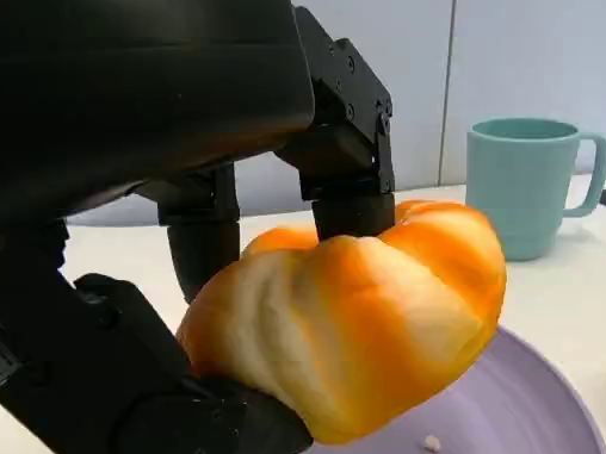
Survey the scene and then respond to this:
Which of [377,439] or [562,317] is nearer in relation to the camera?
[377,439]

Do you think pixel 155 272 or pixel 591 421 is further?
pixel 155 272

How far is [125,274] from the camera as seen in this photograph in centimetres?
38.0

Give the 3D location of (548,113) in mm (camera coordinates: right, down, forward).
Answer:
(257, -120, 487)

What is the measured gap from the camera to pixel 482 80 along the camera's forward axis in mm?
465

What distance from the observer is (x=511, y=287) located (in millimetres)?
322

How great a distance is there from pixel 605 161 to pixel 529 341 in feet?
0.537

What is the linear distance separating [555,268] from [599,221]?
10.6 centimetres

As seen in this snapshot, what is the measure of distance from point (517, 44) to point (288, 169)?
25.4cm

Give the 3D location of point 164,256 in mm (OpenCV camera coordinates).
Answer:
(-117, 26, 402)

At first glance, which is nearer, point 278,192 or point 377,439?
point 377,439

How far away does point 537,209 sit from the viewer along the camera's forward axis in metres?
0.329

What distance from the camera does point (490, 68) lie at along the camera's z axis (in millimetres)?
461

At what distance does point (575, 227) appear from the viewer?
399mm

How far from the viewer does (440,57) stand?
451mm

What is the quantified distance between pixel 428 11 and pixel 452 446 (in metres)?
0.377

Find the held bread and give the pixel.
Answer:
[351,318]

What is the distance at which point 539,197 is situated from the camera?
0.324m
